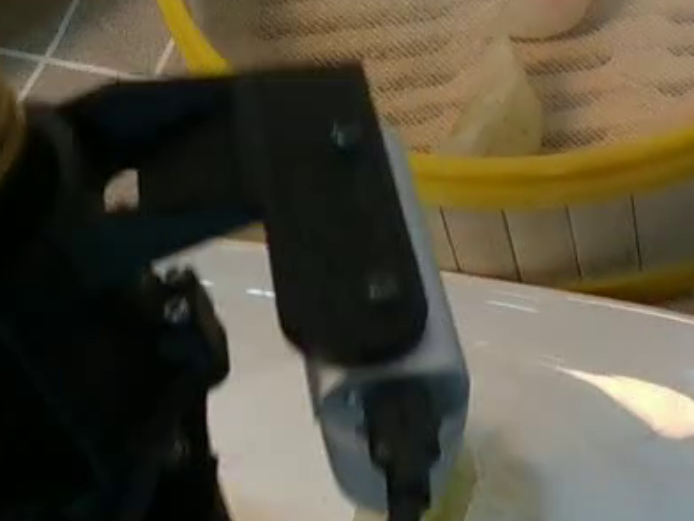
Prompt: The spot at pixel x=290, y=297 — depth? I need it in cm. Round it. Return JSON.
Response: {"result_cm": 29}

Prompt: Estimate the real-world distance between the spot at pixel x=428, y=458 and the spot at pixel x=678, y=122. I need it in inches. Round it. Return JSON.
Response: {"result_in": 8}

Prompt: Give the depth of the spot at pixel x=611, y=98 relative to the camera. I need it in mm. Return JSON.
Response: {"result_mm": 496}

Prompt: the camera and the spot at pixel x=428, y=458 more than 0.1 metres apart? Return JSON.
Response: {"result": true}

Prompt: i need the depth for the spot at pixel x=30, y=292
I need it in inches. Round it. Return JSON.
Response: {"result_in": 11}

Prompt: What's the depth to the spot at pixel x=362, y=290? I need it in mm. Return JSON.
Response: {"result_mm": 290}

